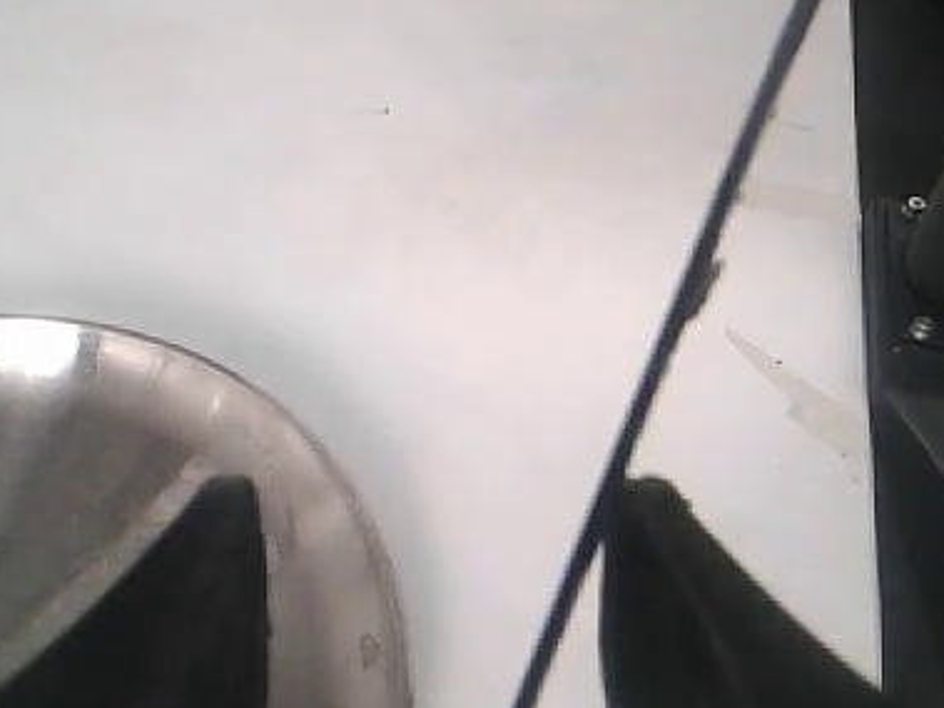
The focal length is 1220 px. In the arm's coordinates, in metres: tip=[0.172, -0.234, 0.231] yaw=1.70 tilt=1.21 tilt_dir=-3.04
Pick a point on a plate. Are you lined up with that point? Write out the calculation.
Plate: pixel (1, 422)
Going straight down, the gripper lands: below the picture
Error right in the picture ≈ -0.125 m
Error up in the picture ≈ 0.195 m
Picture right, in the arm's axes = (cos(yaw), sin(yaw)) = (cos(1.70), sin(1.70)) = (-0.129, 0.992)
Picture up, in the arm's axes = (-sin(yaw), cos(yaw)) = (-0.992, -0.129)
Move = error right × picture right + error up × picture up = -0.125 × (-0.129, 0.992) + 0.195 × (-0.992, -0.129) = (-0.177, -0.149) m
Target = tip + move = (0.172, -0.234) + (-0.177, -0.149) = (-0.005, -0.383) m
Length of the move = √((-0.177)² + (-0.149)²) = 0.231 m
Lined up (within 0.02 m)? 0.231 ≥ 0.02, so no
